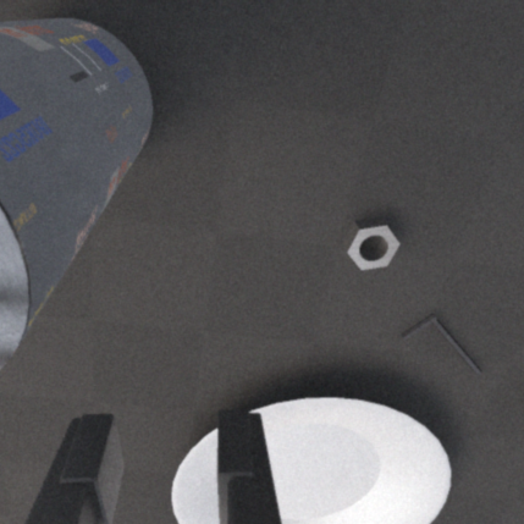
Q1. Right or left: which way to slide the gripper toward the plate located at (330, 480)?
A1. Right

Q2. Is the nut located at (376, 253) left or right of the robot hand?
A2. Right

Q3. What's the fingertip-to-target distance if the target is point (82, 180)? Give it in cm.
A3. About 5.9 centimeters

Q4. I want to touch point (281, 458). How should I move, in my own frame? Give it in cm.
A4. Right 4.3 centimeters, down 14.3 centimeters and forward 10.9 centimeters

